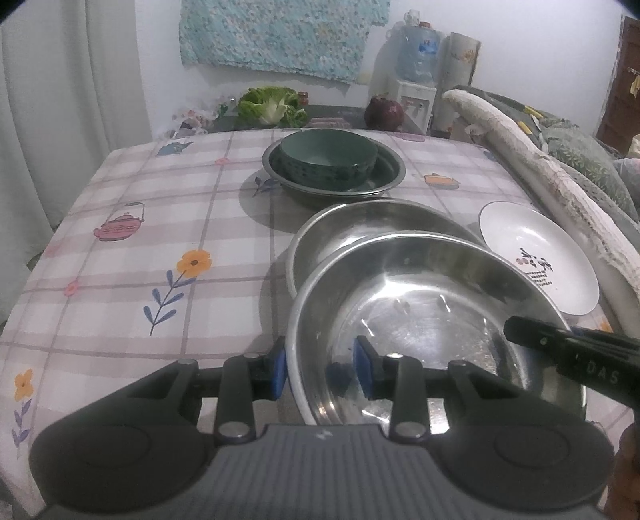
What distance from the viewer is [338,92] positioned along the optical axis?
5.964ft

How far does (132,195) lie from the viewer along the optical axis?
0.34 m

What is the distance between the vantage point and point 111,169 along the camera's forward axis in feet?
1.31

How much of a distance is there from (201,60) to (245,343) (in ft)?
6.97

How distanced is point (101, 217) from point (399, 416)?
1.338 feet

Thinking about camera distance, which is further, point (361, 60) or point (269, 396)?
point (361, 60)

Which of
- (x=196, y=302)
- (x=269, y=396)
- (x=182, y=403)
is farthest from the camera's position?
(x=196, y=302)

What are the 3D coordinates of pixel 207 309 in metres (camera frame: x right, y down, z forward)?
(-0.095, 0.031, 0.234)

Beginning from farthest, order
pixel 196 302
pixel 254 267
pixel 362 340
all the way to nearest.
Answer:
pixel 254 267, pixel 196 302, pixel 362 340

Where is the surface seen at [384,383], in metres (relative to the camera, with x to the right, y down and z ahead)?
(0.022, 0.038, 0.097)

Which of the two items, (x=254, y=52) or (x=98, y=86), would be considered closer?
(x=98, y=86)

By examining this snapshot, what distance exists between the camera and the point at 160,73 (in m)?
1.29

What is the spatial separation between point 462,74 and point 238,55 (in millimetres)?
1502

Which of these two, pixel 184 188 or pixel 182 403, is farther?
pixel 184 188

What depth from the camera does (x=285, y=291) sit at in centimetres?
25.3

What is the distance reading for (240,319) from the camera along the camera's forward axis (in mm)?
231

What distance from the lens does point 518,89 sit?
160.8 cm

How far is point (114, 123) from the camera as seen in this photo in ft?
4.01

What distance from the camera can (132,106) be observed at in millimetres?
1199

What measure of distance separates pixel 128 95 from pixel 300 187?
1.59m

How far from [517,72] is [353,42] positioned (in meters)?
1.28

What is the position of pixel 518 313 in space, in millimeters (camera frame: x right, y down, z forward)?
(147, 31, 186)
